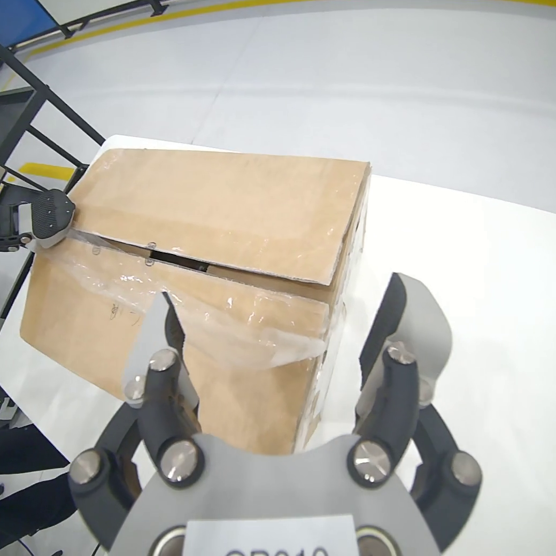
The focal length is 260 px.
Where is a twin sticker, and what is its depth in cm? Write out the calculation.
Location: (269, 534)
Edge pixels: (185, 535), (355, 535)
Span in pixels = 355 − 185 = 170 px
Physical span ≈ 3.2 cm
Depth = focal length × physical span / span in pixels = 260 × 3.2 / 170 = 4.9 cm
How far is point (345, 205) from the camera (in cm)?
20.0
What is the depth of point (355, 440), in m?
0.063
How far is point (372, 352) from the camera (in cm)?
9.9
